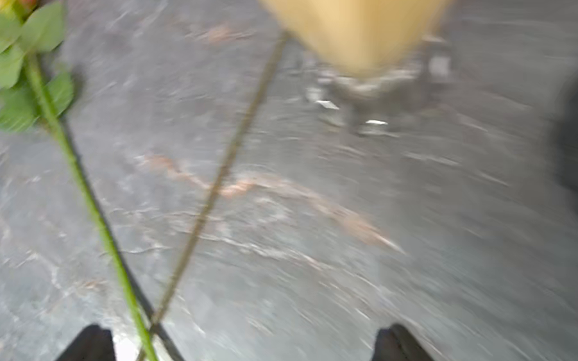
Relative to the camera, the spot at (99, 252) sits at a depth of 293 mm.
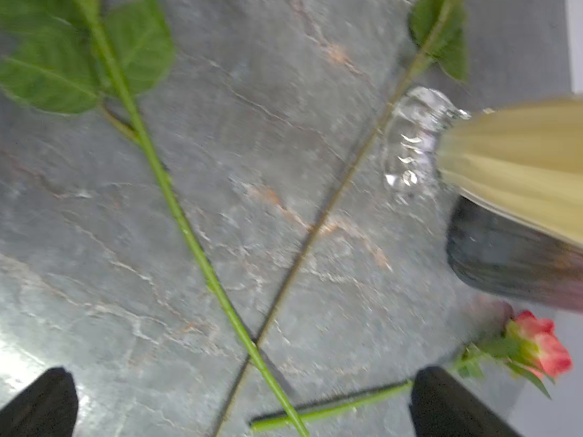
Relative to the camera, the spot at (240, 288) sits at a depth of 230 mm.
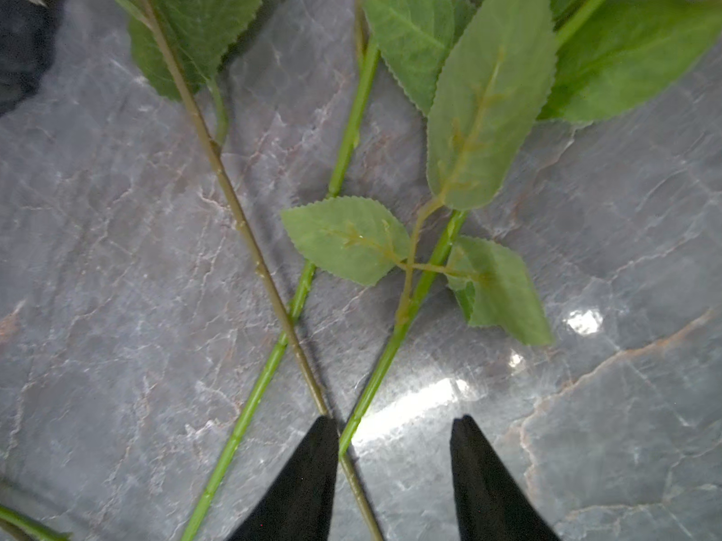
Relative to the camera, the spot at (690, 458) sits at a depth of 105 mm.
